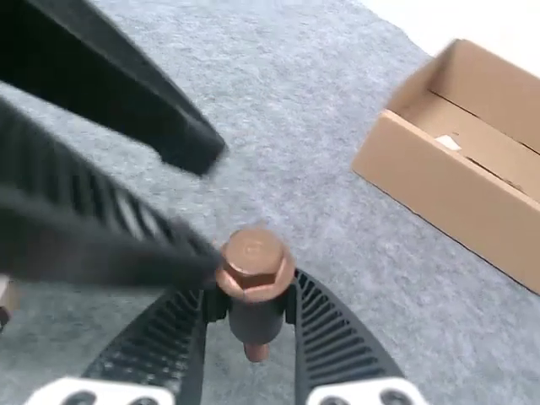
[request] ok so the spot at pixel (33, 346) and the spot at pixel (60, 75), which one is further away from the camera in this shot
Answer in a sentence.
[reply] My answer is the spot at pixel (33, 346).
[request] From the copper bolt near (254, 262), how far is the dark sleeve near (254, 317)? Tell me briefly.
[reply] roughly 0.8 in
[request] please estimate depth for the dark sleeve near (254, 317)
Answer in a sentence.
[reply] The depth is 4.4 in.
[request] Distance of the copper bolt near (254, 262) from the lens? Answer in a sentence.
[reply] It's about 4.0 in away.
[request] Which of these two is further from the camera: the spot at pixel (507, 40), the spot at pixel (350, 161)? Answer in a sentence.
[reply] It's the spot at pixel (507, 40).
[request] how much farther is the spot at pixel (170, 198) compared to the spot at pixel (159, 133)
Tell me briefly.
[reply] About 6.7 in.
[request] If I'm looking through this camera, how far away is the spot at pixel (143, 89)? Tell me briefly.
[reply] 3.8 in, roughly.
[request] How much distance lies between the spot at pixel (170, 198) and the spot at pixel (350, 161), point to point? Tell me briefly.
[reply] Around 6.2 in, point to point.
